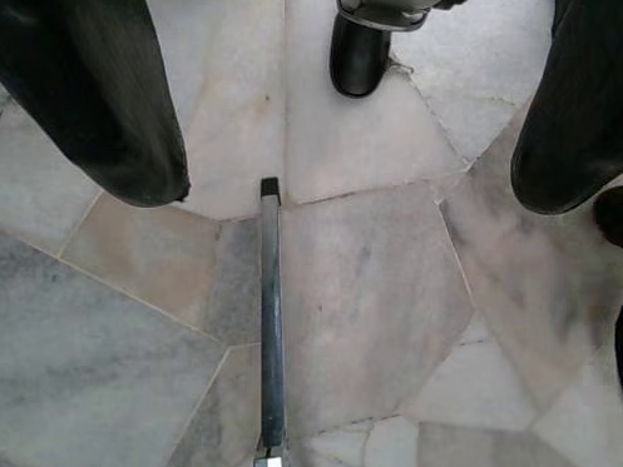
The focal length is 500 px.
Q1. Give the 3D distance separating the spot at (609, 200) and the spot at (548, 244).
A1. 9.2 cm

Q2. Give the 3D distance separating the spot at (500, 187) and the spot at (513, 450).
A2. 37.2 cm

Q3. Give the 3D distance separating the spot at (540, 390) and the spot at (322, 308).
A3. 32.5 cm

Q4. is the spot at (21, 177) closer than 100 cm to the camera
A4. yes

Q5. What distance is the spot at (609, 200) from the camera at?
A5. 60.5 cm

